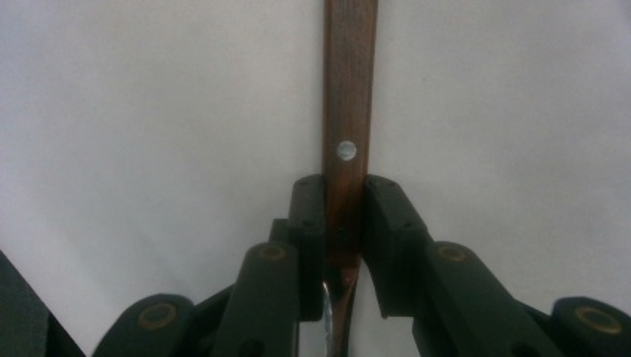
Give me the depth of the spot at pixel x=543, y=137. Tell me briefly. That's 10.6 centimeters.
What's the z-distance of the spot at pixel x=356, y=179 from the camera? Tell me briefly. The depth is 9.1 centimeters.
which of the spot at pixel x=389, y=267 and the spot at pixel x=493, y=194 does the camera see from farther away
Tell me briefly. The spot at pixel x=493, y=194 is further.
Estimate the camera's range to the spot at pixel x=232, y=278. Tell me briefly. Close to 11.5 centimeters.
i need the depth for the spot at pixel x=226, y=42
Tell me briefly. About 10.5 centimeters from the camera.
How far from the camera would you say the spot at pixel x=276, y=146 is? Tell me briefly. That's 10.9 centimeters.
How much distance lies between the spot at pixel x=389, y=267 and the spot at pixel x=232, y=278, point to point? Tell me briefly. It's about 6.5 centimeters.
